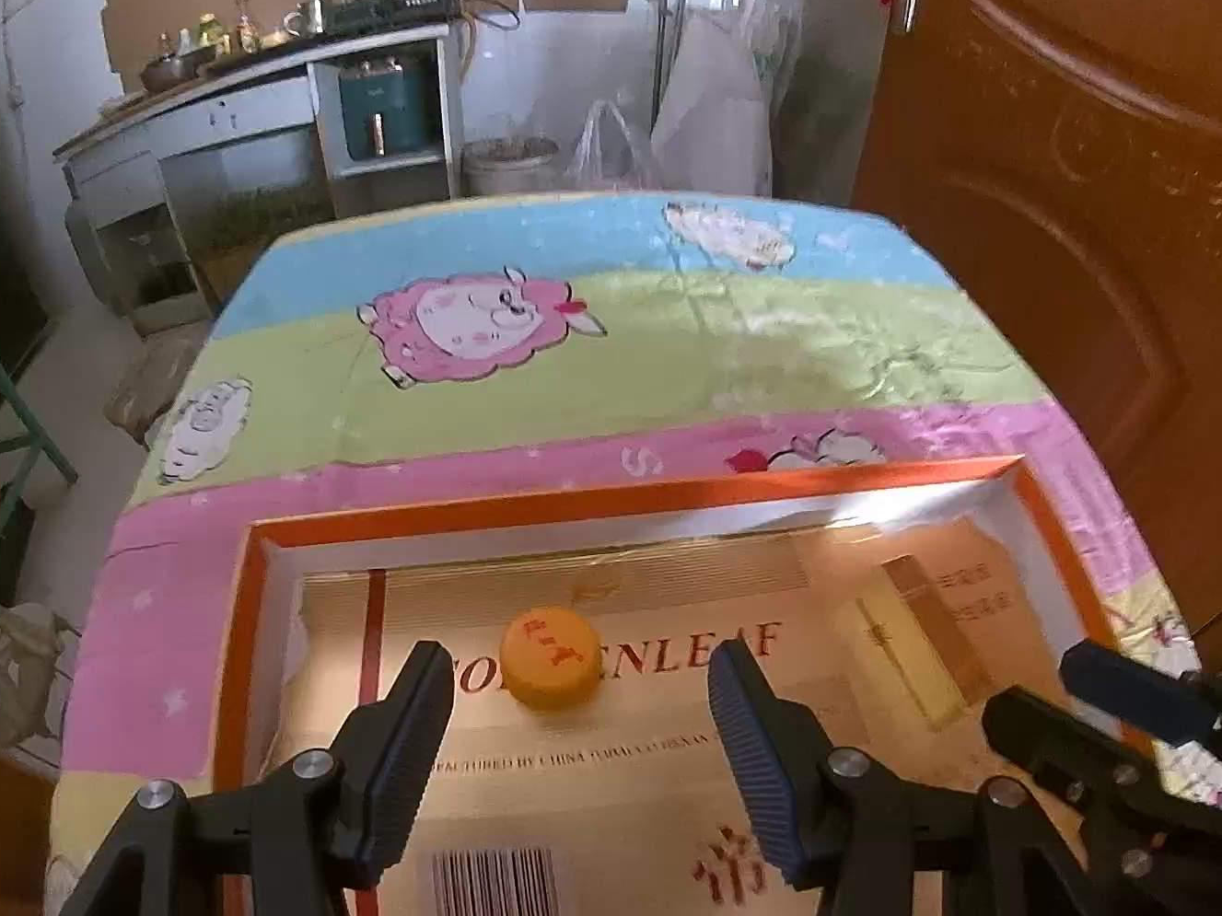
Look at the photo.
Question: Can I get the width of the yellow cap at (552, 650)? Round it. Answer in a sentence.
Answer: The breadth of the yellow cap at (552, 650) is about 3 cm.

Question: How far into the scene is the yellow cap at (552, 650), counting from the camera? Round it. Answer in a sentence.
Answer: From the lens, the yellow cap at (552, 650) is about 16 cm away.

